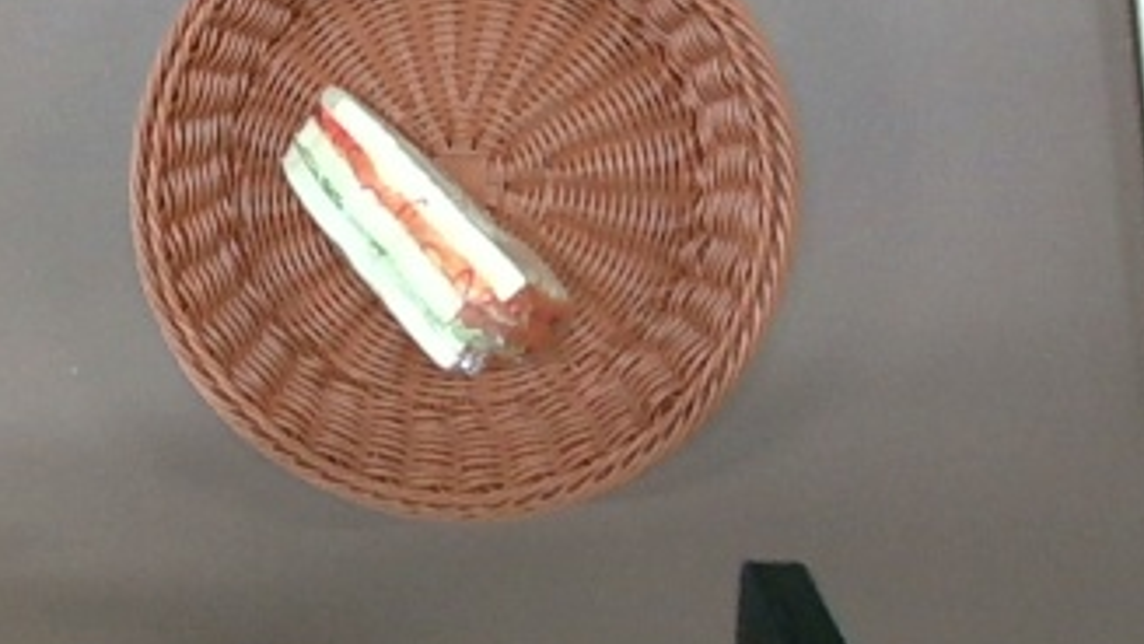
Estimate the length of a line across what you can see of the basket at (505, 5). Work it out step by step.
True size: about 29.0 cm
Edge pixels: (134, 185), (795, 185)
Apparent size = 795 - 134 = 661 px
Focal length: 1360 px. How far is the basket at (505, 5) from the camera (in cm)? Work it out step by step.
Depth = focal length * true size / apparent size = 1360 * 29.0 / 661 = 59.7 cm
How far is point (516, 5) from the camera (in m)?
0.632
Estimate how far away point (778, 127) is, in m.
0.588
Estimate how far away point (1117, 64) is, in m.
0.634
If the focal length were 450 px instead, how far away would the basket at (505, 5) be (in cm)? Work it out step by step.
Depth = focal length * true size / apparent size = 450 * 29.0 / 661 = 19.7 cm
